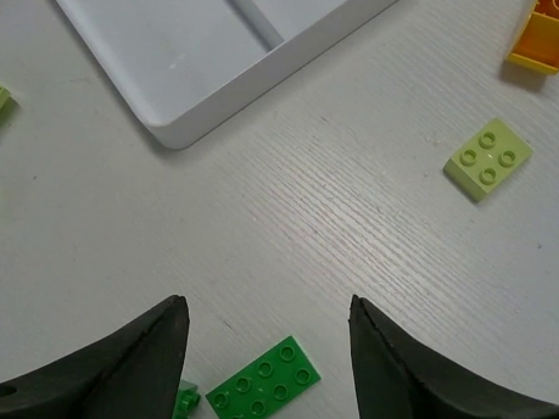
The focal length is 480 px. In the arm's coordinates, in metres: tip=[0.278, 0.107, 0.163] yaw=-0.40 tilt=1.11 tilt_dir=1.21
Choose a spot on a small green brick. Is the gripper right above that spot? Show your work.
Small green brick: at (495, 151)
Spot straight below the gripper: (295, 334)
Offset right in the picture: about 0.122 m
Offset up in the picture: about 0.108 m
Picture right, in the arm's axes = (cos(yaw), sin(yaw)) = (cos(-0.40), sin(-0.40)) = (0.921, -0.389)
Picture up, in the arm's axes = (-sin(yaw), cos(yaw)) = (0.389, 0.921)
Move = offset right * picture right + offset up * picture up = 0.122 * (0.921, -0.389) + 0.108 * (0.389, 0.921) = (0.154, 0.052) m
New position = tip + move = (0.278, 0.107) + (0.154, 0.052) = (0.432, 0.159) m
Length of the move = sqrt(0.154^2 + 0.052^2) = 0.163 m
Lined up (within 0.02 m)? 0.163 >= 0.02, so no
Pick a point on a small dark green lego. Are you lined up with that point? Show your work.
Small dark green lego: at (283, 373)
Spot straight below the gripper: (295, 334)
Offset right in the picture: about -0.007 m
Offset up in the picture: about -0.022 m
Picture right, in the arm's axes = (cos(yaw), sin(yaw)) = (cos(-0.40), sin(-0.40)) = (0.921, -0.389)
Picture up, in the arm's axes = (-sin(yaw), cos(yaw)) = (0.389, 0.921)
Move = offset right * picture right + offset up * picture up = -0.007 * (0.921, -0.389) + (-0.022) * (0.389, 0.921) = (-0.015, -0.018) m
New position = tip + move = (0.278, 0.107) + (-0.015, -0.018) = (0.263, 0.089) m
Length of the move = sqrt((-0.015)^2 + (-0.018)^2) = 0.023 m
Lined up (within 0.02 m)? 0.023 >= 0.02, so no
